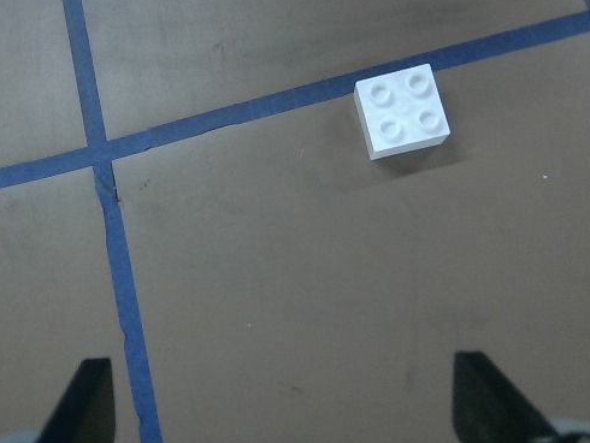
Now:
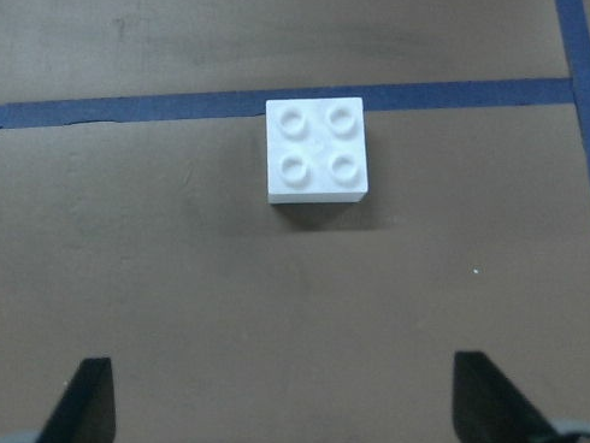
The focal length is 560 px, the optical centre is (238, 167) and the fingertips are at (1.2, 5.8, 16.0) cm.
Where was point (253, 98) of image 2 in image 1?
[339, 82]
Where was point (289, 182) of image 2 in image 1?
[389, 139]
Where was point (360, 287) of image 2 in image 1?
[458, 207]
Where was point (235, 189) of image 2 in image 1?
[342, 155]
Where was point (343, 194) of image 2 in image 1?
[432, 139]
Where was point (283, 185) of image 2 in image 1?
[384, 142]
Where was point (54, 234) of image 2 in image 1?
[212, 218]
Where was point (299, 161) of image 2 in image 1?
[392, 122]
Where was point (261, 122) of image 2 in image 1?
[350, 99]
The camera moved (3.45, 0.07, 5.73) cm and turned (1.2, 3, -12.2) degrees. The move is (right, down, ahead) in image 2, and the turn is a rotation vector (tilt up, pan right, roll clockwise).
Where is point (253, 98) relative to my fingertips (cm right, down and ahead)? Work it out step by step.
Match in image 1: (339, 82)
Lens distortion: small
Corrected for the turn = (339, 82) rotated by (-1.2, -3, 12.2) degrees = (323, 114)
Parallax in x = 323 - 253 = 70 px
Pixels from centre = 323 - 238 = 85 px
Depth = (focal length * move right - pixels from centre * move ahead) / parallax = (560 * 3.45 - 85 * 5.73) / 70 = (1932 - 487.05) / 70 = 1444.95 / 70 = 20.6 cm
Right of the camera = (x - centre x) * depth / focal length = (253 - 238) * 20.6 / 560 = 0.6 cm
Down from the camera = (y - centre y) * depth / focal length = (98 - 167) * 20.6 / 560 = -2.5 cm
Offset = (right, down, depth) - fingertips = (0.6, -2.5, 20.6) - (1.2, 5.8, 16.0) = (-0.6, -8.3, 4.6) cm
If I closed now, would that point be between the fingertips? no
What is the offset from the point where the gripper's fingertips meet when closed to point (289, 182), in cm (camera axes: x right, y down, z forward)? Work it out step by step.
Match in image 1: (389, 139)
Lens distortion: small
Corrected for the turn = (389, 139) rotated by (-1.2, -3, 12.2) degrees = (359, 180)
Parallax in x = 359 - 289 = 70 px
Pixels from centre = 359 - 238 = 121 px
Depth = (focal length * move right - pixels from centre * move ahead) / parallax = (560 * 3.45 - 121 * 5.73) / 70 = (1932 - 693.33) / 70 = 1238.67 / 70 = 17.7 cm
Right of the camera = (x - centre x) * depth / focal length = (289 - 238) * 17.7 / 560 = 1.6 cm
Down from the camera = (y - centre y) * depth / focal length = (182 - 167) * 17.7 / 560 = 0.5 cm
Offset = (right, down, depth) - fingertips = (1.6, 0.5, 17.7) - (1.2, 5.8, 16.0) = (0.4, -5.3, 1.7) cm
If I closed now, would that point be between the fingertips? no
